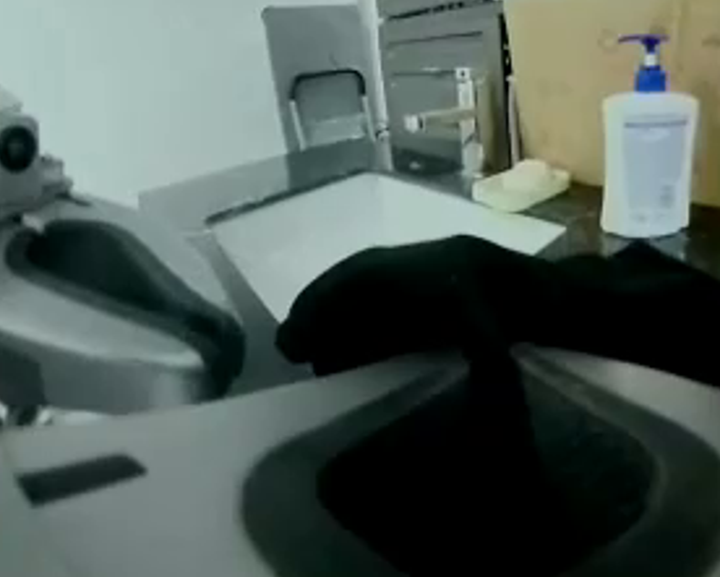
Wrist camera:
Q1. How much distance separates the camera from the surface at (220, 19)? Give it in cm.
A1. 195.1

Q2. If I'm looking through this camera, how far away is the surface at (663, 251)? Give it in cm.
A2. 29.7

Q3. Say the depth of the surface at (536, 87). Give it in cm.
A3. 44.3

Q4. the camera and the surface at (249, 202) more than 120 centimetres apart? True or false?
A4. False.

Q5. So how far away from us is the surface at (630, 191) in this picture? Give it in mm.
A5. 304

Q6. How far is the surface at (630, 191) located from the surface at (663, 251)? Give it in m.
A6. 0.067

